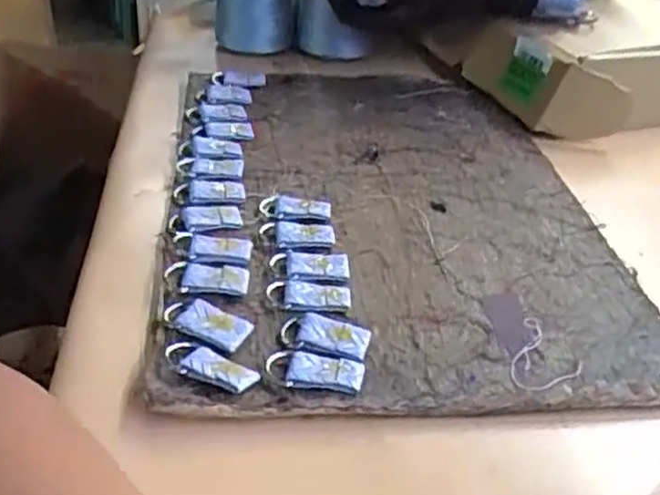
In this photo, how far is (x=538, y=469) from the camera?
0.334 metres

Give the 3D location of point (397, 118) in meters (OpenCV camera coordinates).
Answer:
(0.058, -0.111, 0.620)

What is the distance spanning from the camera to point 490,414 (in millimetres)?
358

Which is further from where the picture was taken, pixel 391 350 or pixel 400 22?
pixel 400 22

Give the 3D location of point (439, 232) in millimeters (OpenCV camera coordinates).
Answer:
(74, -10, 484)

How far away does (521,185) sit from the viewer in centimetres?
53.7

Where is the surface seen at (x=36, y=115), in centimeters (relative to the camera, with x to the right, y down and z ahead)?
(-45.5, -20.5, 113.2)

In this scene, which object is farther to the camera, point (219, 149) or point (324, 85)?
point (324, 85)

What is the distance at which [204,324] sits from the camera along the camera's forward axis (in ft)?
1.274

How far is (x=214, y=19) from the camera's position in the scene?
81.8cm

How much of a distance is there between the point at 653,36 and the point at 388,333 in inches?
16.50

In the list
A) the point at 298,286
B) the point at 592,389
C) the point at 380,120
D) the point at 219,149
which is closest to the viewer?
the point at 592,389

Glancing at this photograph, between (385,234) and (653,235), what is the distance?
0.190 metres

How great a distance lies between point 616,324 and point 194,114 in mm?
376

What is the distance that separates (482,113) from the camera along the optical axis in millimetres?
638

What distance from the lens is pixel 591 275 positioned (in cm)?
45.0

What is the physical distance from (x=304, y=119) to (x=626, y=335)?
1.045 feet

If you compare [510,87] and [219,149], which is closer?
[219,149]

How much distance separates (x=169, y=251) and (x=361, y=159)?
0.180 meters

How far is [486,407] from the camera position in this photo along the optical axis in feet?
1.183

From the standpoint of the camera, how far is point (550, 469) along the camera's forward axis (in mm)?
334

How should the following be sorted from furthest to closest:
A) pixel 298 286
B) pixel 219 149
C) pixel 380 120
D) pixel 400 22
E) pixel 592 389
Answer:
pixel 400 22, pixel 380 120, pixel 219 149, pixel 298 286, pixel 592 389

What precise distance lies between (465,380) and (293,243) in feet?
0.476
